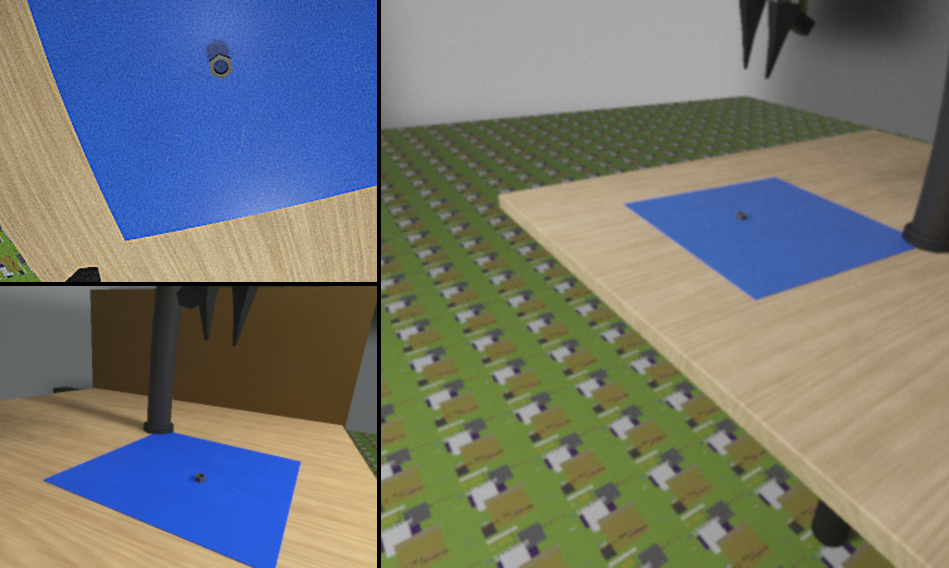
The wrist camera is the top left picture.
Question: What depth does the camera see the nut at (221, 73) at?
Answer: Depth: 29.7 centimeters.

Question: Depth to the spot at pixel (137, 234), please.
Answer: It's 37.6 centimeters away.

Question: camera to the spot at pixel (270, 255) distance pls
Answer: 37.5 centimeters, roughly.

Question: I need to know which of the spot at pixel (110, 10) and the spot at pixel (152, 246) is farther from the camera.
Answer: The spot at pixel (152, 246) is further.

Question: is the spot at pixel (354, 42) further away than 10 centimeters from cam
Answer: yes

Question: Please tell me whether the spot at pixel (33, 186) or the spot at pixel (115, 44) is farther from the camera.
Answer: The spot at pixel (33, 186), I'd say.

Question: Using depth, how far is the nut at (221, 73) from the spot at pixel (110, 10)?
Answer: About 11.5 centimeters apart.

